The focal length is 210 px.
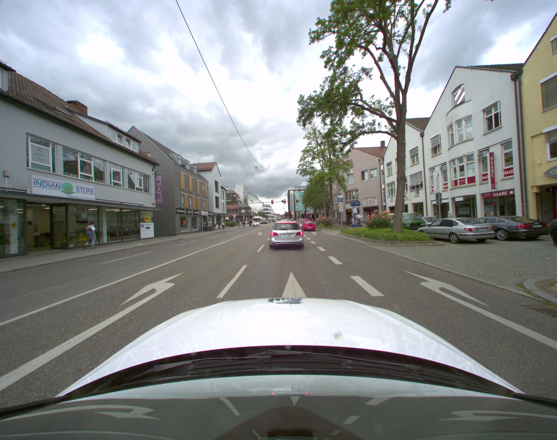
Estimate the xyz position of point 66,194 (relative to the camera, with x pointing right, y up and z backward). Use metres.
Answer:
(-12.70, 1.41, -12.29)

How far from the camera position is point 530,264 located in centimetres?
635

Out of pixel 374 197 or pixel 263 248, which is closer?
pixel 263 248

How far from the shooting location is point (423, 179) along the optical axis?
86.1ft

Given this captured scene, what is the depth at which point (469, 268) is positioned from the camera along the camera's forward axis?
19.8 ft

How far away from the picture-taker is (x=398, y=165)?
12162 mm

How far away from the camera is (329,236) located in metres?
18.8

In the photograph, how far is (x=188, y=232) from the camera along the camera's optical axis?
29.2 meters

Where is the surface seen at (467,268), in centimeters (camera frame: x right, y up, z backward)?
(543, -143, -613)

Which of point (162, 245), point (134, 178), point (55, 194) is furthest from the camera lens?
point (134, 178)

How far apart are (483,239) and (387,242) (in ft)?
18.2

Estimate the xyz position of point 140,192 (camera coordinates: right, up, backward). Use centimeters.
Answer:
(-1386, 255, -2039)

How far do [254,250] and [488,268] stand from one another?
8539 mm

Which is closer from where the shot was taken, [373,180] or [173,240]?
[173,240]

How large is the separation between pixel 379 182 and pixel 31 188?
4338 cm

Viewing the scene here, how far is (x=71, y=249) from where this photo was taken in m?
13.5

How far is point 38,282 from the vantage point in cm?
569

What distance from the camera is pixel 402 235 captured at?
38.5 ft

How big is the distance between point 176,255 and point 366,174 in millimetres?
43209

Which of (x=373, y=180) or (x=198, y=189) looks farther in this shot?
(x=373, y=180)

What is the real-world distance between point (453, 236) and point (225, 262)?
12699mm

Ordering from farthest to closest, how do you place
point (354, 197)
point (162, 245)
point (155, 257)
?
1. point (354, 197)
2. point (162, 245)
3. point (155, 257)

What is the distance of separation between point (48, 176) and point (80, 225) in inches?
347
